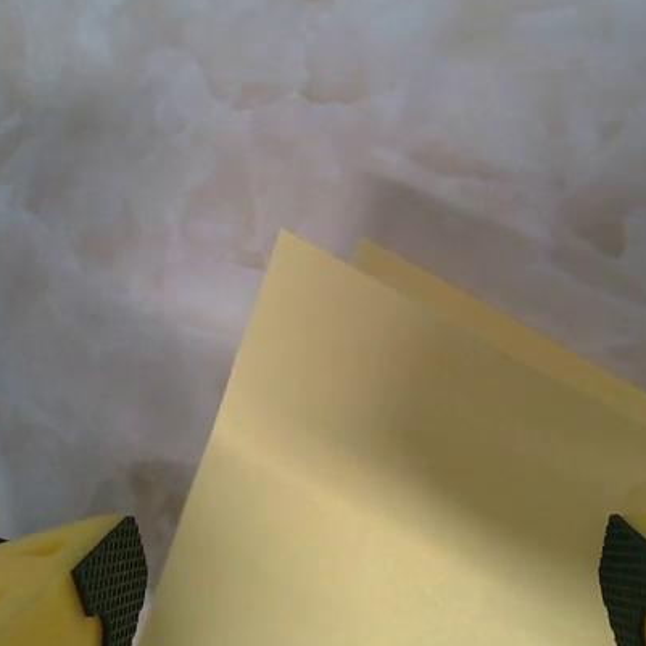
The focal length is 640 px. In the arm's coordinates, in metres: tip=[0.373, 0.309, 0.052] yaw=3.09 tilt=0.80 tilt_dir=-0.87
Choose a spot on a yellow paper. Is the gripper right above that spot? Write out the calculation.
Yellow paper: at (405, 495)
Where the gripper would land: (463, 512)
Error right in the image ≈ -0.012 m
Error up in the image ≈ 0.002 m
Image right, in the arm's axes = (cos(yaw), sin(yaw)) = (cos(3.09), sin(3.09)) = (-0.999, 0.052)
Image up, in the arm's axes = (-sin(yaw), cos(yaw)) = (-0.052, -0.999)
Move = error right × image right + error up × image up = -0.012 × (-0.999, 0.052) + 0.002 × (-0.052, -0.999) = (0.012, -0.003) m
Goal = tip + move = (0.373, 0.309) + (0.012, -0.003) = (0.385, 0.306) m
Distance to move = √(0.012² + (-0.003)²) = 0.012 m
Lined up (within 0.02 m)? 0.012 < 0.02, so yes
